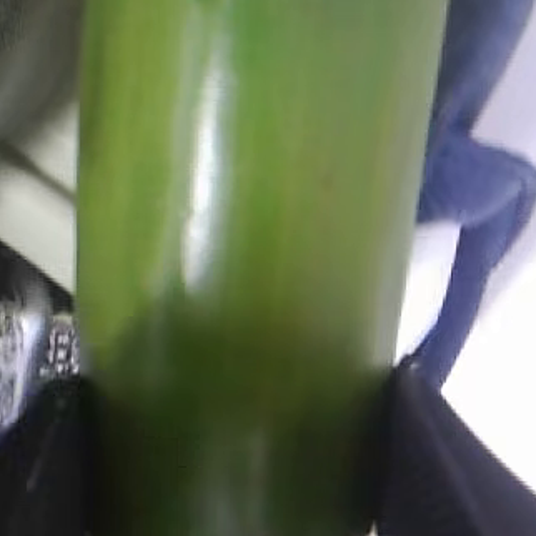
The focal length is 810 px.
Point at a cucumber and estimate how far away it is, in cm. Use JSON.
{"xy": [248, 223], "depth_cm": 9.6}
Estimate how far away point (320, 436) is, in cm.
10.5
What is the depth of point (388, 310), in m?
0.11
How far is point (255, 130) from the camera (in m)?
0.09
